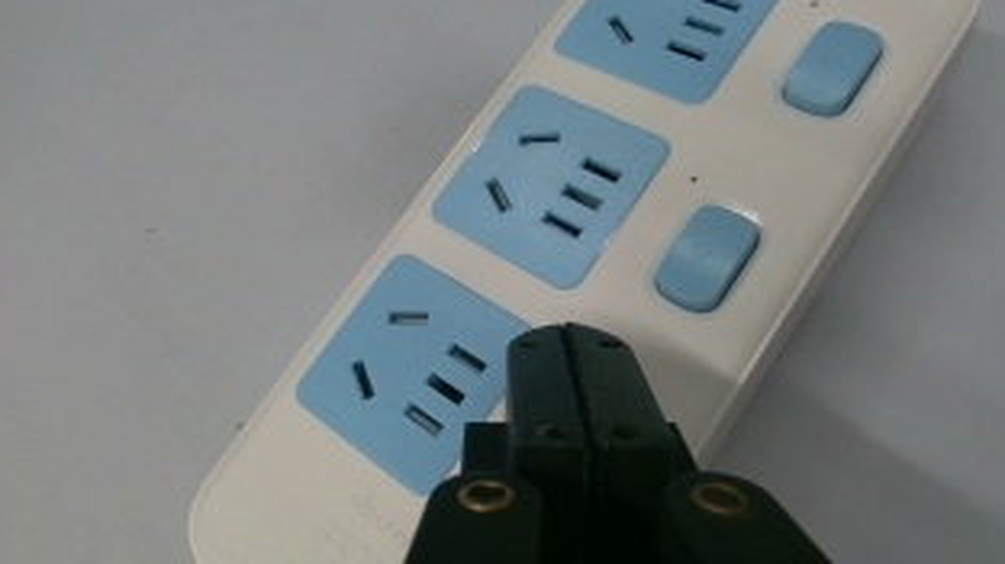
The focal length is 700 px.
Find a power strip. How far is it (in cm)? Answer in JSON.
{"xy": [645, 194], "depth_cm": 12.3}
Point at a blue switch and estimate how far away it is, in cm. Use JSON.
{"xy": [716, 240], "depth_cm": 11.5}
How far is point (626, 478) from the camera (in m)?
0.073
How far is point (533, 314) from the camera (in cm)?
12.1
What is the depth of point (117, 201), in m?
0.201
